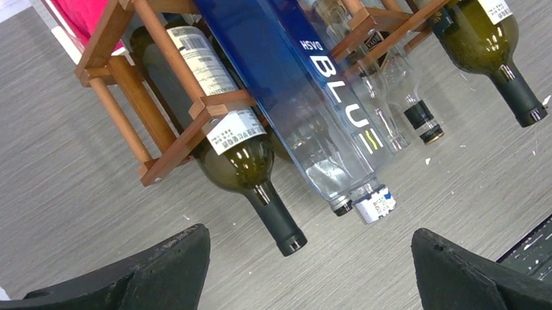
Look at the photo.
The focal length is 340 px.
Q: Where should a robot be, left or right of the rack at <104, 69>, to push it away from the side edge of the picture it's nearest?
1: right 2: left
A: 2
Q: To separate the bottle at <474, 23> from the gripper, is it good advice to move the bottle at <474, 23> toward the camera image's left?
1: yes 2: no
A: 2
